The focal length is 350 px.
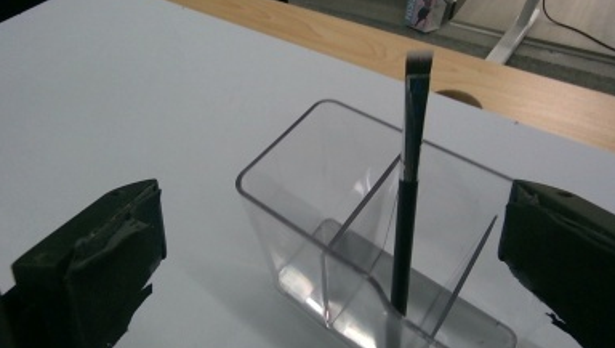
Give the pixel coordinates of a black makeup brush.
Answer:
(404,225)

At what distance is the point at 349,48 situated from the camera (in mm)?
394

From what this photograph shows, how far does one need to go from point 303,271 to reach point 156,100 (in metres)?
0.255

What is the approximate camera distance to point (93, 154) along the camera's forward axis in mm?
288

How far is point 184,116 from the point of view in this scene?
12.25 inches

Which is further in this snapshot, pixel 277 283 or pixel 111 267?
pixel 277 283

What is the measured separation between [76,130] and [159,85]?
8.6cm

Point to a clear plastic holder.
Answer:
[375, 249]

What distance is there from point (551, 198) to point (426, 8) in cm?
159.4

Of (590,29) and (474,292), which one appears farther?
(590,29)

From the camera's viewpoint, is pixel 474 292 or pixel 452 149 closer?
pixel 474 292

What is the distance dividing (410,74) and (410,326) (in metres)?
0.085

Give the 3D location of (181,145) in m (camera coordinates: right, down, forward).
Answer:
(-0.105, -0.024, 0.289)

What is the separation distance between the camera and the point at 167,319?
0.658ft

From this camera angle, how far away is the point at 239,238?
0.232m

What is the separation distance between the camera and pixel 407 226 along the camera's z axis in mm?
145

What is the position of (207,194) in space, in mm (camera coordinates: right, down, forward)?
(-74, 15, 255)

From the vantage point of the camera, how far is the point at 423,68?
0.410ft

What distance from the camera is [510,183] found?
0.405 ft
